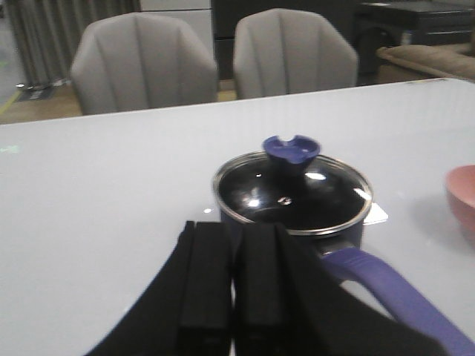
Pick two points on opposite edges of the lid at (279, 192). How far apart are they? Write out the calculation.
Actual size ≈ 16.6 cm
Opposite edges: (214, 188), (371, 199)
Size in pixels = √((371 - 214)² + (199 - 188)²) = 157 px
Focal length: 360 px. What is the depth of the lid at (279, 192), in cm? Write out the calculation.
Distance = focal length · actual size / size in pixels = 360 · 16.6 / 157 = 38.1 cm
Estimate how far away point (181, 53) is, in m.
1.26
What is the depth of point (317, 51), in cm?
136.0
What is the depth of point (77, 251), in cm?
44.1
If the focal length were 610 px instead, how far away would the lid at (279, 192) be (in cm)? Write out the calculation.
Distance = focal length · actual size / size in pixels = 610 · 16.6 / 157 = 64.5 cm
